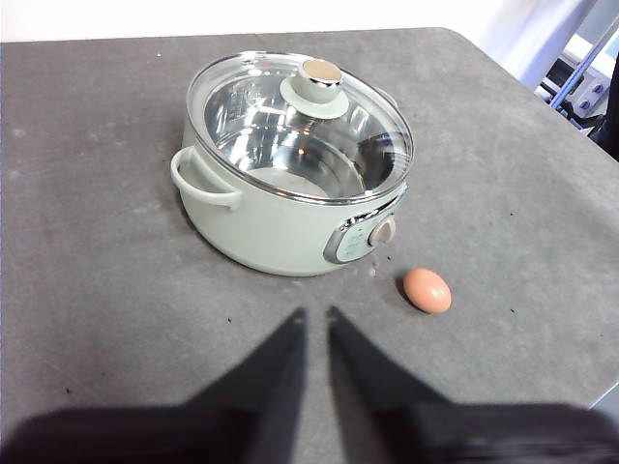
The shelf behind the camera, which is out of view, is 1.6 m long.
Along the viewing direction, how far away is the spot at pixel (x=485, y=46)?
Answer: 123.1 cm
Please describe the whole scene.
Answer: A pale electric cooking pot with a clear lid sits on a dark grey tabletop, and a brown egg lies near it. Blurry dark gripper fingers reach in from the bottom edge. Part of some blue and white equipment shows at the upper right, beyond the table.
Please tell me the depth of the spot at pixel (x=106, y=215) as seen from the camera.
Answer: 47.6 cm
How far away from the viewer does the egg near (x=428, y=290) sit?
Answer: 48.3 cm
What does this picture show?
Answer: It shows a pale cooking pot with a glass lid and a brown egg on a dark grey table, seen from above a gripper.
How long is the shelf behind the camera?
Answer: 1.6 m
